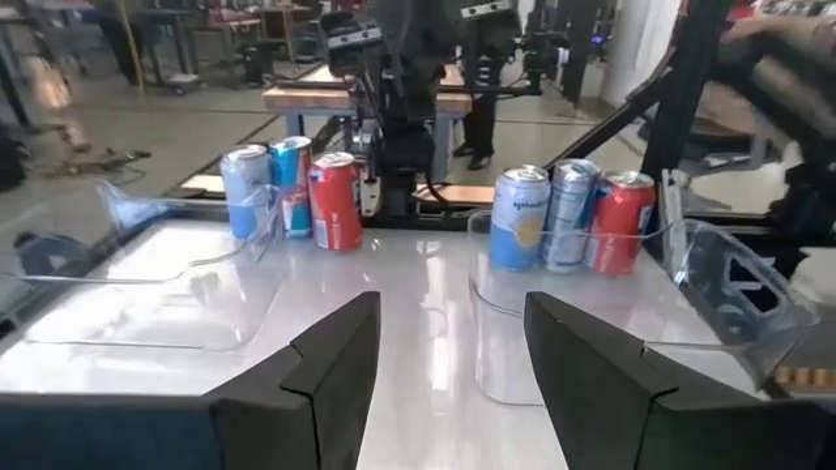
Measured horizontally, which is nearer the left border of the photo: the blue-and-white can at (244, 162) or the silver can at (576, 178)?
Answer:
the blue-and-white can
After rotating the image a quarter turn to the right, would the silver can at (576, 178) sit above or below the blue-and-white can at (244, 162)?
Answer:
below
